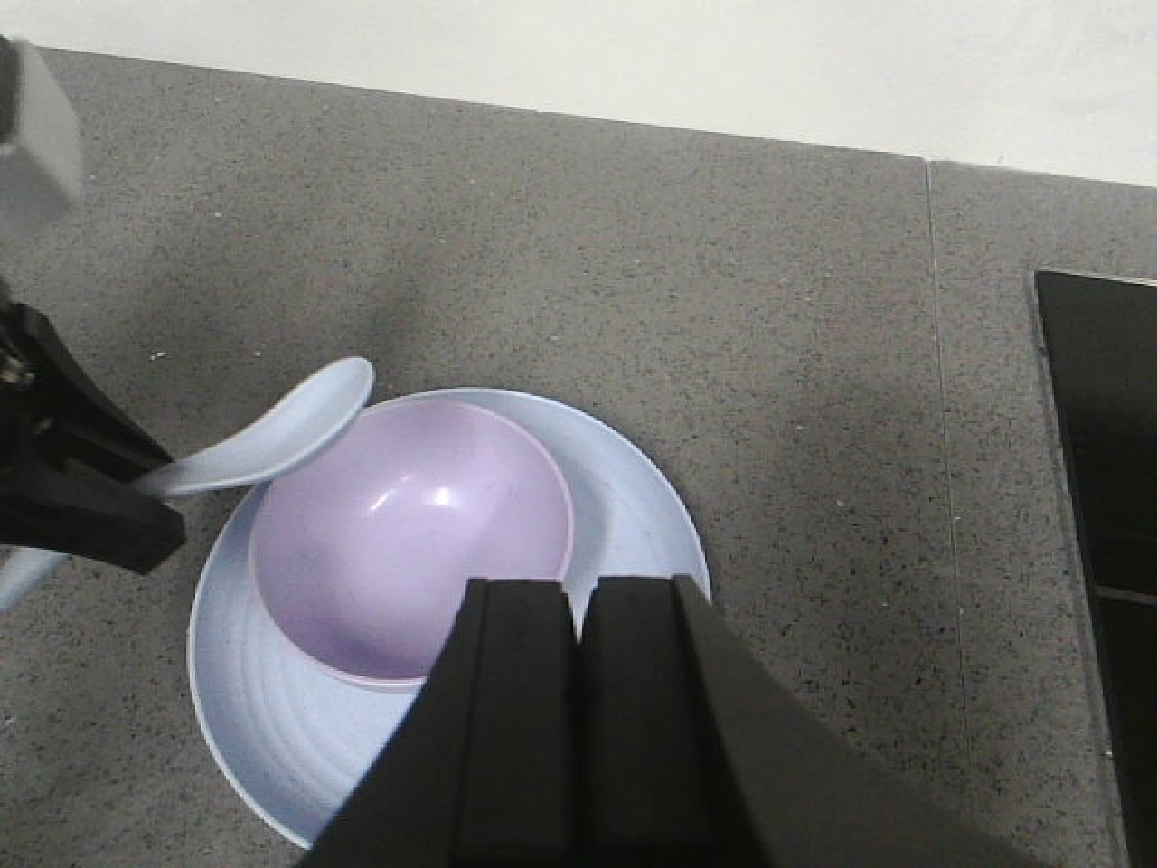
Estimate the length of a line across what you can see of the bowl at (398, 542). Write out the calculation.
Physical span ≈ 12.9 cm
Endpoints: (282, 630), (535, 440)
Span in the image = √((535 − 282)² + (630 − 440)²) = 316 px
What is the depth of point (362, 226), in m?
0.57
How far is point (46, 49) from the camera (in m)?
0.70
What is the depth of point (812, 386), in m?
0.49
